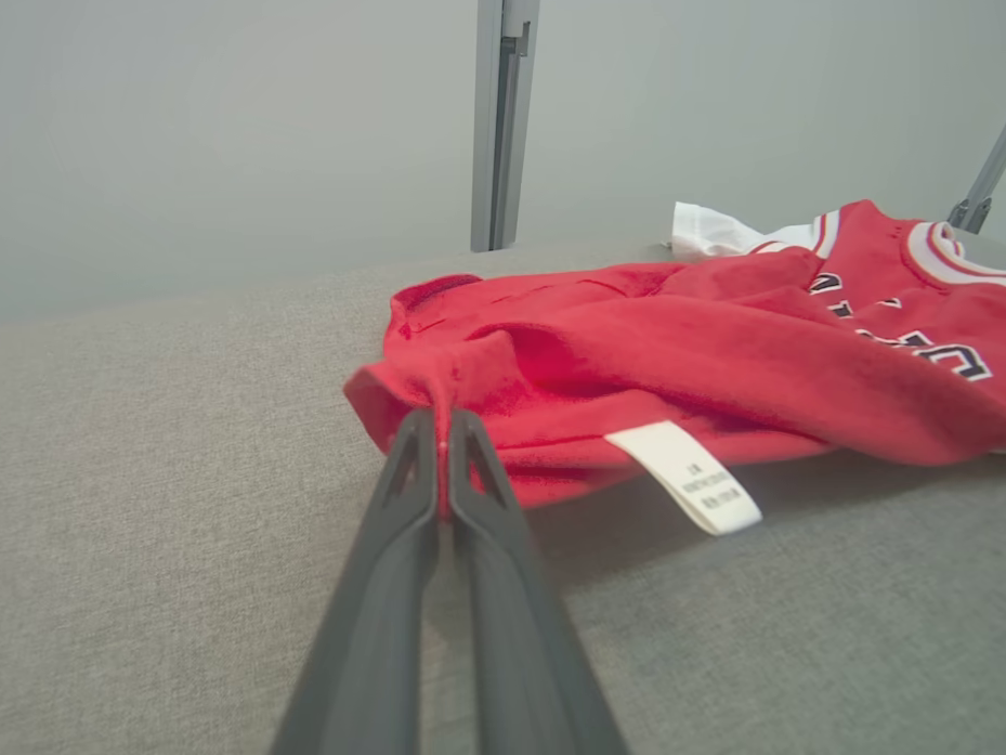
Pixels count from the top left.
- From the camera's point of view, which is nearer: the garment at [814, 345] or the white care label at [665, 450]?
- The white care label
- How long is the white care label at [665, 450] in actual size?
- 3cm
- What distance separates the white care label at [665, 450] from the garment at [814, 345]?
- 7cm
